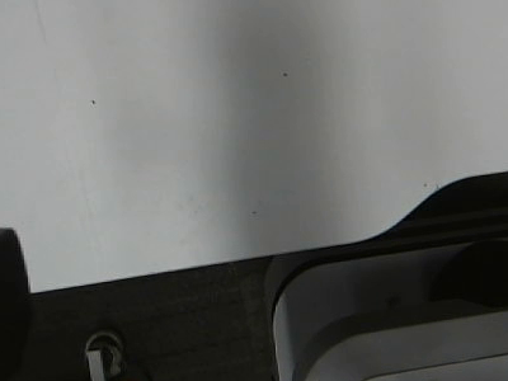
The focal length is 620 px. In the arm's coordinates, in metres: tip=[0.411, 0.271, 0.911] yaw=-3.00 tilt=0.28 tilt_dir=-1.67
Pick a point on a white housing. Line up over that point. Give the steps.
White housing: at (419, 379)
Spot straight below the gripper: (242, 151)
Error right in the image ≈ 0.151 m
Error up in the image ≈ -0.205 m
Image right, in the arm's axes = (cos(yaw), sin(yaw)) = (cos(-3.00), sin(-3.00)) = (-0.990, -0.141)
Image up, in the arm's axes = (-sin(yaw), cos(yaw)) = (0.141, -0.990)
Move = error right · image right + error up · image up = 0.151 · (-0.990, -0.141) + (-0.205) · (0.141, -0.990) = (-0.178, 0.182) m
Target = tip + move = (0.411, 0.271) + (-0.178, 0.182) = (0.233, 0.453) m
Distance to move = √((-0.178)² + 0.182²) = 0.255 m
Lined up before moving (within 0.02 m)? 0.255 ≥ 0.02, so no
